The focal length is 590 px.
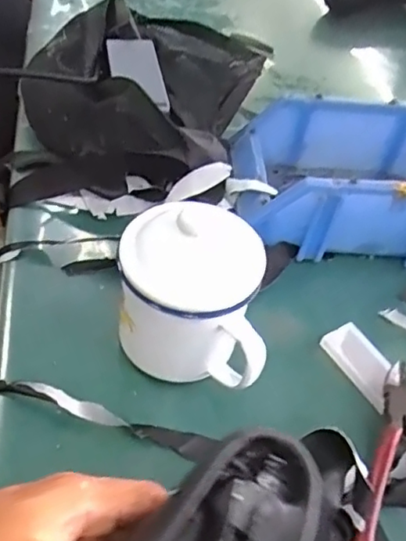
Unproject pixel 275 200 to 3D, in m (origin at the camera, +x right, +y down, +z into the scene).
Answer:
(0.053, -0.051, 0.448)

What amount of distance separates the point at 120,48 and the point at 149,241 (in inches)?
12.50

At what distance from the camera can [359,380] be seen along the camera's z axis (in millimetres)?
399

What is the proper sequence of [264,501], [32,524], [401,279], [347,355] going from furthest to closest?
[401,279], [347,355], [264,501], [32,524]

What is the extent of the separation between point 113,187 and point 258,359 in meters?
0.22

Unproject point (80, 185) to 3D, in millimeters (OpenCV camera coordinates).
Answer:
(-101, -70, 484)

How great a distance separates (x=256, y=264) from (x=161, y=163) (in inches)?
7.30

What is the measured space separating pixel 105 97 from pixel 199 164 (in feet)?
0.33

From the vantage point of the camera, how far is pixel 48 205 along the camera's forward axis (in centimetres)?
48.4

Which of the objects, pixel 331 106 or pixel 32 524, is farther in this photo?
pixel 331 106

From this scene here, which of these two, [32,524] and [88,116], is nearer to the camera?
[32,524]

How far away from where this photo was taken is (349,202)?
17.45 inches

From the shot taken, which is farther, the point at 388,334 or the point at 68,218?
the point at 68,218

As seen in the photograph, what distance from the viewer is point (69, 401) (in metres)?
0.35

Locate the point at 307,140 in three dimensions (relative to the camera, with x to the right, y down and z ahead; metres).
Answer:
(0.090, -0.113, 0.535)

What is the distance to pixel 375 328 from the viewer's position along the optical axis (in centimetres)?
44.5

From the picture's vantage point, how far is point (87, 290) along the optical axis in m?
0.43

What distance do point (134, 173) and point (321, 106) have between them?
0.17 metres

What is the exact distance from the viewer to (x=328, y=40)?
2.849 ft

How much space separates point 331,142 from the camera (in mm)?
539

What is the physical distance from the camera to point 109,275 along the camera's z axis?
44.0cm

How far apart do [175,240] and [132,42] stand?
1.090ft

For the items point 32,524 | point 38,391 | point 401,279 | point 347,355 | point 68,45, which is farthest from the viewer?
point 68,45
